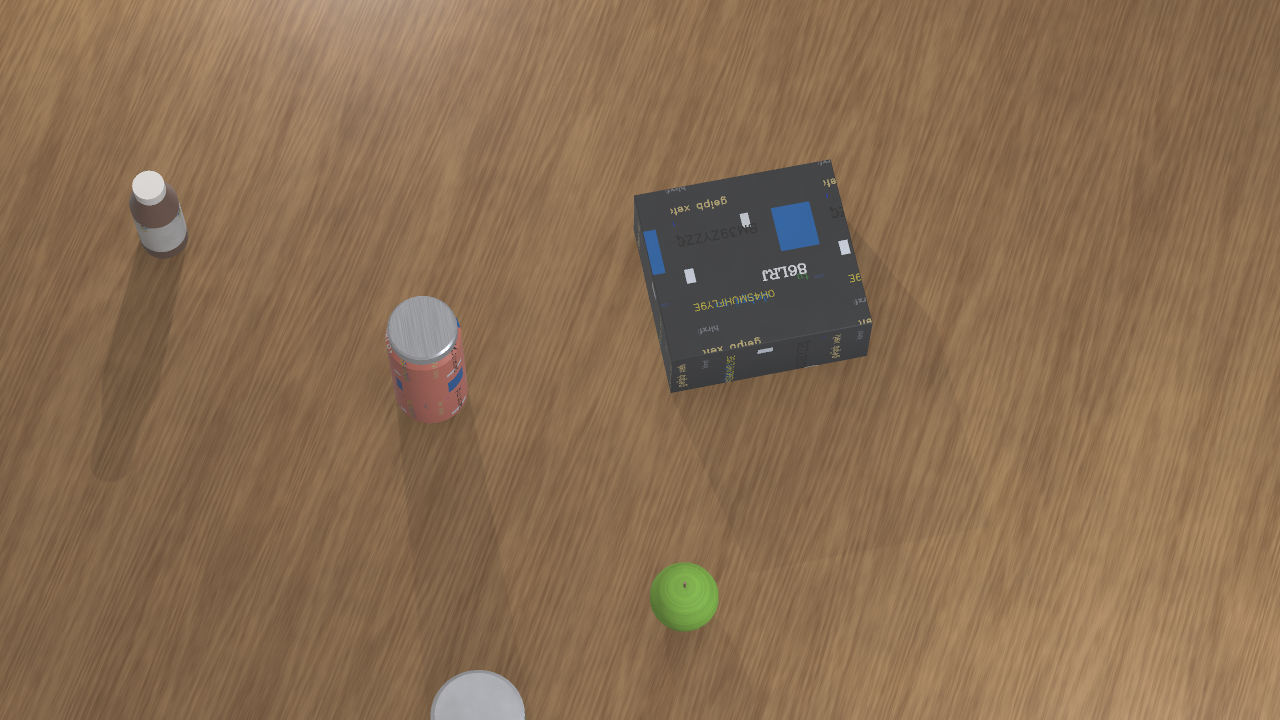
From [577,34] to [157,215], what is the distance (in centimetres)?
47.0

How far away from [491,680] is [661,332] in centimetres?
37.3

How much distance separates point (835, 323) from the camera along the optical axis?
294.3cm

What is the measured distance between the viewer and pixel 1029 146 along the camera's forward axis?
10.187ft

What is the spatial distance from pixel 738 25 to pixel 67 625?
88.8 centimetres

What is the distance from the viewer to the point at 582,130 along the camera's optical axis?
311.0cm

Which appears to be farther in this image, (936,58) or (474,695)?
(936,58)

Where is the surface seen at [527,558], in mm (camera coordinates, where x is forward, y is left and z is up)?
(2935, 105, -184)

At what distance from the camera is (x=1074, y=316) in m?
3.033

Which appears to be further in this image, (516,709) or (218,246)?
(218,246)

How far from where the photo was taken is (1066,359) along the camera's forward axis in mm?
3016

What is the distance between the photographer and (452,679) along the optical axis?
2.854 m

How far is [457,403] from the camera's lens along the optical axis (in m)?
2.967

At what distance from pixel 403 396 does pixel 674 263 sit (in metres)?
0.283

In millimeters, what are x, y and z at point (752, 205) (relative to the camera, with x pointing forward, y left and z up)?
(2991, -107, 146)

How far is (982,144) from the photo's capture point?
10.189 ft
